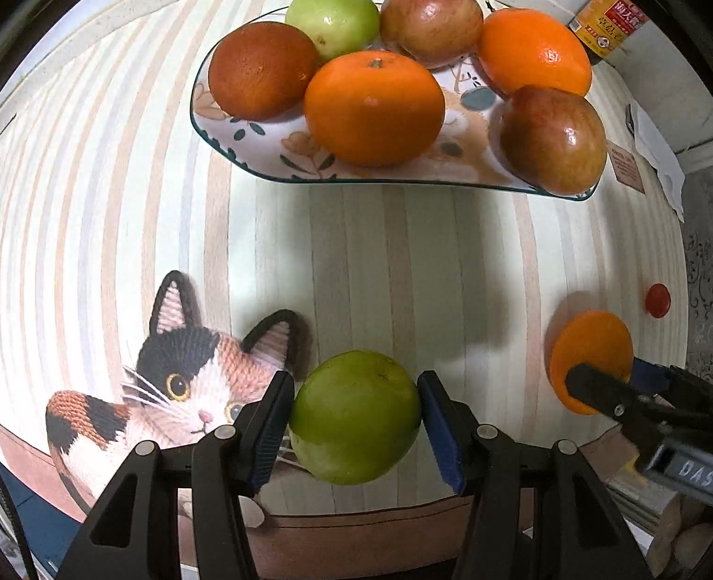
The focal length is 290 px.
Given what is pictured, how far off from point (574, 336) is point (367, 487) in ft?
0.462

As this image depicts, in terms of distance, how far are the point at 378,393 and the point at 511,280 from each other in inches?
4.19

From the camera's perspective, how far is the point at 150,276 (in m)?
0.129

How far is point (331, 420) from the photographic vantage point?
0.284ft

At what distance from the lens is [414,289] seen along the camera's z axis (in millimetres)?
141

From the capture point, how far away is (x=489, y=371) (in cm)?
14.3

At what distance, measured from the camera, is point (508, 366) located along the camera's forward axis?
14.5 cm

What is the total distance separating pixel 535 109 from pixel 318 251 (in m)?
0.130

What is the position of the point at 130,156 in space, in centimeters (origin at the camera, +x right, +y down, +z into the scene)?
(-14.9, -9.1, 13.0)

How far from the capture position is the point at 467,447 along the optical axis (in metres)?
0.067

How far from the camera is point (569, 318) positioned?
0.151 m

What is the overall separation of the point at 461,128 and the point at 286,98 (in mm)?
101

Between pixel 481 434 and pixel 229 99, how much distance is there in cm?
15.8

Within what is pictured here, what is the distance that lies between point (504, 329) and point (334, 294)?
97 millimetres

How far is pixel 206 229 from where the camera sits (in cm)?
13.3

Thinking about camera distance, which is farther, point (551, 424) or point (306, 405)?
point (551, 424)

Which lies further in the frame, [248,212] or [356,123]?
[248,212]

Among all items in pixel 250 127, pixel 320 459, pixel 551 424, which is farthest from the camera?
pixel 551 424

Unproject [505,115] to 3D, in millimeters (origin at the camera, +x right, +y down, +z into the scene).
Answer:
(77, -91, 113)

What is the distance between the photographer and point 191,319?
0.130 m

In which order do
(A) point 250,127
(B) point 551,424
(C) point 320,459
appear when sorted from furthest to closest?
(B) point 551,424, (A) point 250,127, (C) point 320,459

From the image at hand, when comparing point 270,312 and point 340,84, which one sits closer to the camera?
point 340,84

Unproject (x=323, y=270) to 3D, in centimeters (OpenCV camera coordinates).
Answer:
(-1.6, -0.9, 13.8)
